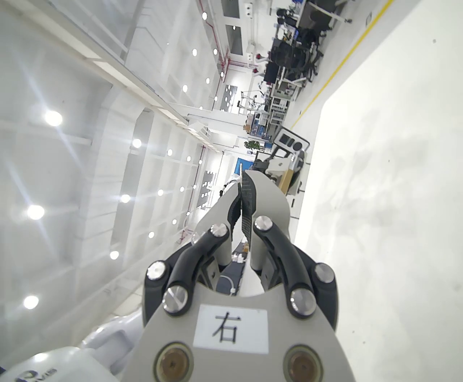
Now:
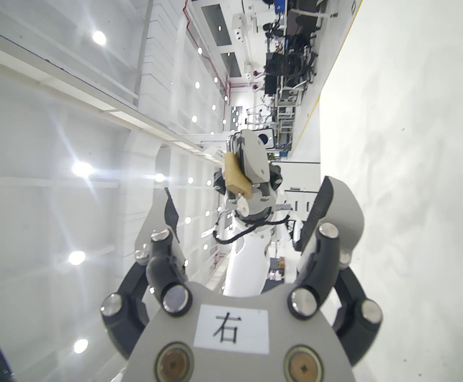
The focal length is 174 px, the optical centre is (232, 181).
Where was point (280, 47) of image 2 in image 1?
[288, 36]
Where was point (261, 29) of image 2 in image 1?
[275, 13]
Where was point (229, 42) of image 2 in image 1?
[237, 15]
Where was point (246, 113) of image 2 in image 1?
[240, 96]
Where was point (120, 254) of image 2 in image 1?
[84, 215]
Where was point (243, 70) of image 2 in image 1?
[246, 49]
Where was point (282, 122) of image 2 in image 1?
[274, 114]
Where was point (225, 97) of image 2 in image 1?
[222, 73]
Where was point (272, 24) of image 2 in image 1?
[286, 10]
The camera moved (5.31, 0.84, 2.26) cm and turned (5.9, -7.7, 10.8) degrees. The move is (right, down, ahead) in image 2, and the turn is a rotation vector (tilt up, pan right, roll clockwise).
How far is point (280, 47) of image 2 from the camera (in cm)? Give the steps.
In image 1: (288, 36)
Lens distortion: too large to triangulate
Estimated depth ≈ 372.9 cm
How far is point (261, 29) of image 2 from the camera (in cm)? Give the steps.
In image 1: (275, 13)
Lens distortion: too large to triangulate
Estimated depth ≈ 317.1 cm
